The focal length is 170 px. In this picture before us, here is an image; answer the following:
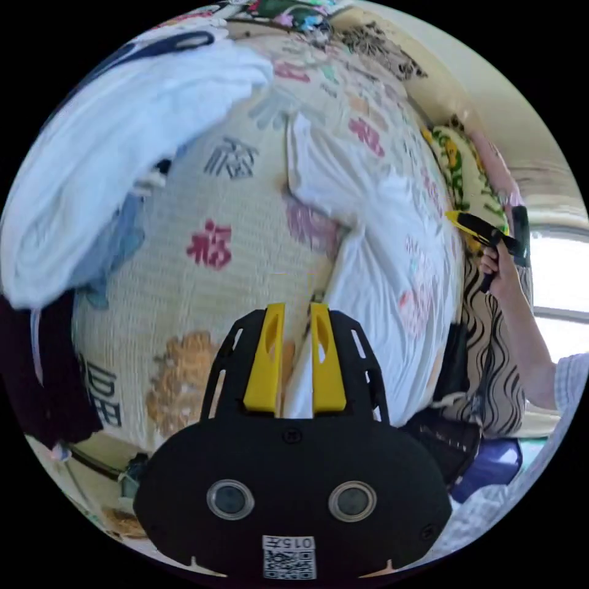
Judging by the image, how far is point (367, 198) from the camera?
272 mm

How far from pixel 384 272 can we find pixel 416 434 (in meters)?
0.892

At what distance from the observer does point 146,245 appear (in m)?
0.132

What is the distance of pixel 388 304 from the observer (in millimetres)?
302

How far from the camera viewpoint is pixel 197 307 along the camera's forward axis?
0.163 m

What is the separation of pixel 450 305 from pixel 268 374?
2.754ft

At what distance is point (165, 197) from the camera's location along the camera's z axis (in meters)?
0.135

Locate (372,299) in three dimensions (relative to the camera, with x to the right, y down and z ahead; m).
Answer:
(0.130, -0.002, 0.278)

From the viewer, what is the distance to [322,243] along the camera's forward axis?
0.229 metres

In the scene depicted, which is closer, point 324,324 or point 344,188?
point 324,324

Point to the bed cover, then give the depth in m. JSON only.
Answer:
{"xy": [245, 294], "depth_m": 0.188}

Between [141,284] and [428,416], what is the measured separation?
3.953ft

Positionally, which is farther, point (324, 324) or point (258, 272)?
point (258, 272)

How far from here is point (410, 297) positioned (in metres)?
0.345

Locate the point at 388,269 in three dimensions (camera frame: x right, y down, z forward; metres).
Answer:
(0.178, -0.060, 0.300)

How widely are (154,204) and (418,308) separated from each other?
0.532 meters

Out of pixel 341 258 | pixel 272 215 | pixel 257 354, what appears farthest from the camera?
pixel 341 258

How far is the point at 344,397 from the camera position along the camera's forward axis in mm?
63
